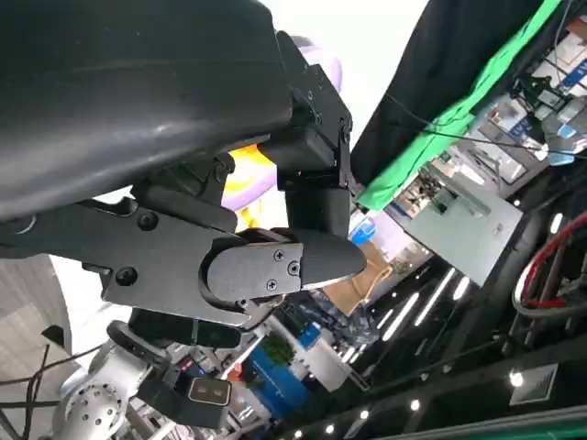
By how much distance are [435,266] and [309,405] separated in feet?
9.728

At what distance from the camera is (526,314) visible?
11.378 ft

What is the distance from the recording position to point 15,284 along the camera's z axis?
1.209 meters

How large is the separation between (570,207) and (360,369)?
142.19 inches

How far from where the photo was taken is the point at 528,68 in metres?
1.098

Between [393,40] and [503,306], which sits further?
[503,306]

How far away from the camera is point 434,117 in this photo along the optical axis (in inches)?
33.42

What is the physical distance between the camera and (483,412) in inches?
126.51

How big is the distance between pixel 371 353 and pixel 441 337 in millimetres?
1428

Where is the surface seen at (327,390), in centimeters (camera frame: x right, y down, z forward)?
(45.7, 263.0, 558.6)

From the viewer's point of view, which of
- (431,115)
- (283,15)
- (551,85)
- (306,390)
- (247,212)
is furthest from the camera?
(306,390)

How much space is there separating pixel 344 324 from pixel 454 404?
2.364m

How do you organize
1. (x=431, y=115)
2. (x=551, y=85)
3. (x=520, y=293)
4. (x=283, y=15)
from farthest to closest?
(x=520, y=293) > (x=551, y=85) > (x=431, y=115) > (x=283, y=15)

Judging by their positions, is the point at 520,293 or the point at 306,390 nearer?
the point at 520,293

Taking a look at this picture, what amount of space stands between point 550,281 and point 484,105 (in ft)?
11.262

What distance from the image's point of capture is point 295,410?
5696 mm

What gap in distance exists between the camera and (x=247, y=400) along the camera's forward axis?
224.67 inches

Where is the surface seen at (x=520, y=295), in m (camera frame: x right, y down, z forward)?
(2.433, 0.818, 3.924)

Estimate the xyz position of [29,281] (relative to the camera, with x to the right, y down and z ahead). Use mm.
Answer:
(-944, 214, 1254)

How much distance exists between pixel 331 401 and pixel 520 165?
4.800 meters

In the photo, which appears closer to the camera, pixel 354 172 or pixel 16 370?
pixel 354 172

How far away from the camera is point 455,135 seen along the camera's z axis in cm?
116.9

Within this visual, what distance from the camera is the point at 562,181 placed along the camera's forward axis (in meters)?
5.026
